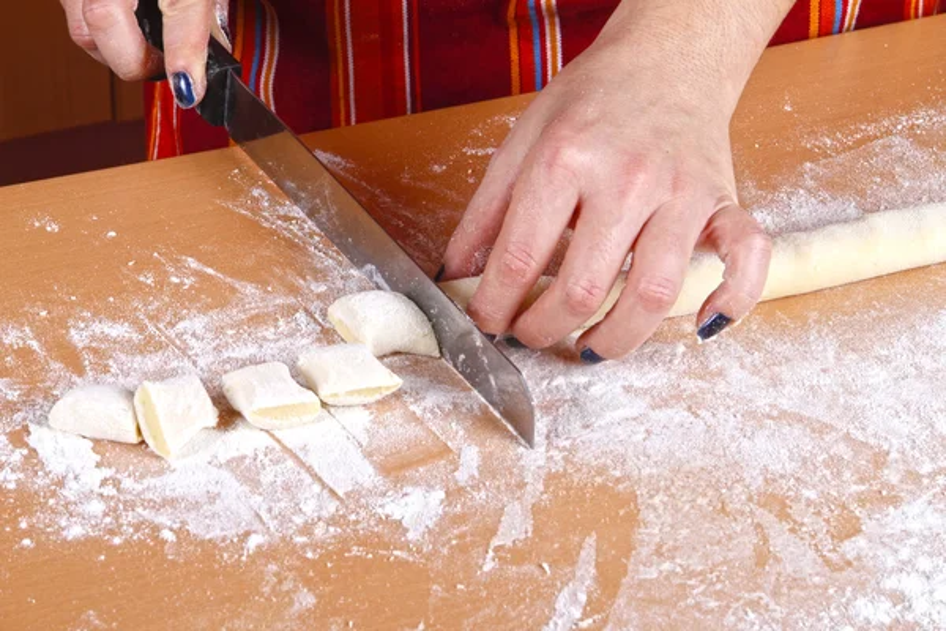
Operator: how long is the cut dough piece seen at [383, 324] actually, not in the image
Round it.
Robot: 0.04 m
Operator: Give me the range from the camera to the cut dough piece seen at [383, 324]. Round it.
Robot: 0.68 m
Operator: Tell me if the cut dough piece seen at [383, 324] would slide into a 0.01 m opening without touching the sides.
Robot: No
